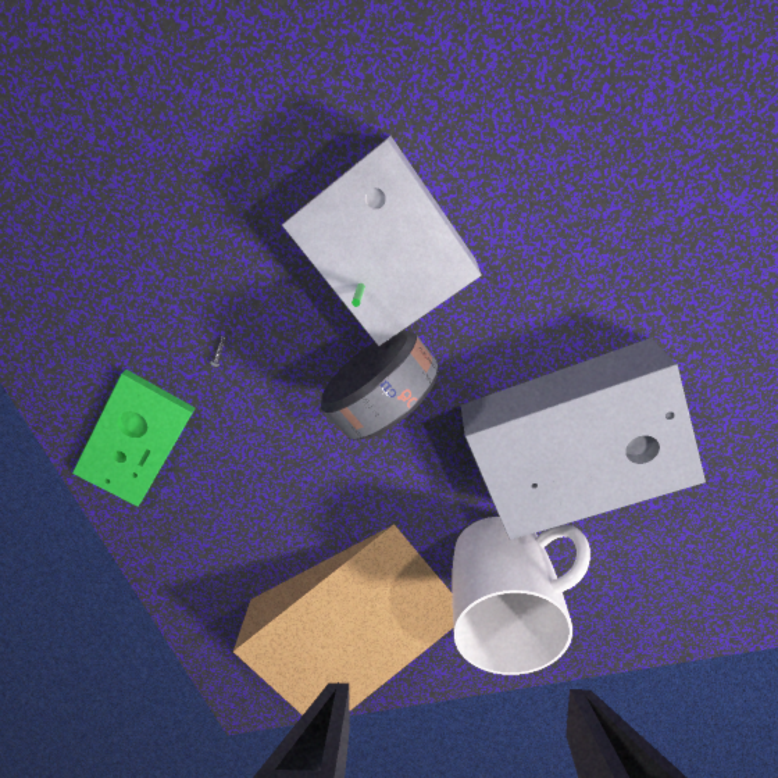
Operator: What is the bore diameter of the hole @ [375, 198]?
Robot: ~1.3 cm
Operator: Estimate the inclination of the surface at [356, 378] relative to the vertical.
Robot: ~0°
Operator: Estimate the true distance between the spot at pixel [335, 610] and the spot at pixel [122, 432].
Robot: ~24.4 cm
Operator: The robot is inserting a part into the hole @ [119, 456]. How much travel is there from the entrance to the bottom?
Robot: ~0.8 cm
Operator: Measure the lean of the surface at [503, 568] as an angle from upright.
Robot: ~1°
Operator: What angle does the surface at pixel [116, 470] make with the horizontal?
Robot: ~1°
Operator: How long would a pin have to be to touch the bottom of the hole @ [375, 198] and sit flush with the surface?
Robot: ~0.5 cm
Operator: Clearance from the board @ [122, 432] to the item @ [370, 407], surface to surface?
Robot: ~12.0 cm
